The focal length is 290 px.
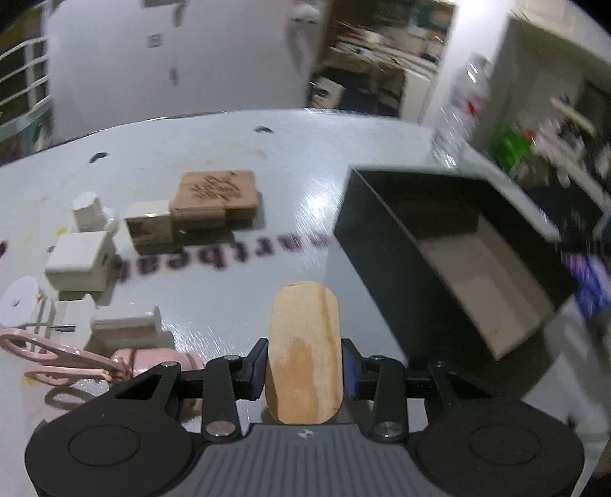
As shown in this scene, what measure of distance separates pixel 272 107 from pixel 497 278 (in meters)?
1.164

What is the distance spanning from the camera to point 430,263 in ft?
0.497

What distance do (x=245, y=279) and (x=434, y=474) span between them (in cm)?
18.6

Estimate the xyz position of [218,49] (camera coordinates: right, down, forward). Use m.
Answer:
(-0.335, -0.885, 0.800)

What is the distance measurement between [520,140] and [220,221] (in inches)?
81.69

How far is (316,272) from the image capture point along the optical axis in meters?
0.226

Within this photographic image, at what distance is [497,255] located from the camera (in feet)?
0.918

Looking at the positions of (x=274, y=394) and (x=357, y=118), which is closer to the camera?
(x=274, y=394)

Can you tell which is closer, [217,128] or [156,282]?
[156,282]

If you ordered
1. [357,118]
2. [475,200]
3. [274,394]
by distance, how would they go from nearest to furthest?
[274,394]
[475,200]
[357,118]

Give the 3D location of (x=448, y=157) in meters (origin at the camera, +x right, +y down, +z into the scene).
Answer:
(0.263, -0.223, 0.443)

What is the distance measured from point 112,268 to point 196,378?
0.525 ft

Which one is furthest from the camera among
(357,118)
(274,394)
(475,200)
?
(357,118)

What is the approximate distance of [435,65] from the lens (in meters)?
1.441

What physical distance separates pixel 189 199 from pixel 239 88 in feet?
3.396

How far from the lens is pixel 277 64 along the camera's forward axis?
0.933 meters

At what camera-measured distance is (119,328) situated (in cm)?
14.2

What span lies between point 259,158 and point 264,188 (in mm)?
71

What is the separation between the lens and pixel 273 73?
962 millimetres

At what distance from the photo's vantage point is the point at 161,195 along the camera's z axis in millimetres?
260

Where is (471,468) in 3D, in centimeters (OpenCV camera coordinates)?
(3.4, 3.9, 4.1)

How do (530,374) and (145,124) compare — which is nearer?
(530,374)

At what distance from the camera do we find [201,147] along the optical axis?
335 millimetres
